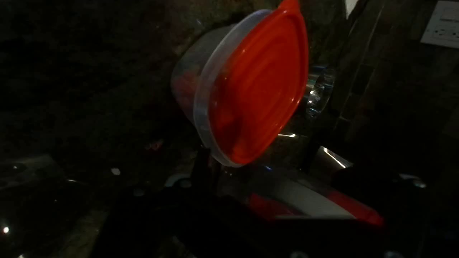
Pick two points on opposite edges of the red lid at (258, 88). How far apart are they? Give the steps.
Actual size ≈ 15.6 cm
Edges: (218, 144), (304, 25)
Size in the image = sqrt((304 - 218)^2 + (144 - 25)^2) = 147 px
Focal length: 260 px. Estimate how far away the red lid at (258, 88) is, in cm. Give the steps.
Distance from the camera = focal length * actual size / size in the image = 260 * 15.6 / 147 = 27.6 cm
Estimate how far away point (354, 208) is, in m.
0.31
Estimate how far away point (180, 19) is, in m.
0.28
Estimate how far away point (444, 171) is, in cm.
77.5
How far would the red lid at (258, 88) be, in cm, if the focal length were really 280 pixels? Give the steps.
Distance from the camera = focal length * actual size / size in the image = 280 * 15.6 / 147 = 29.7 cm
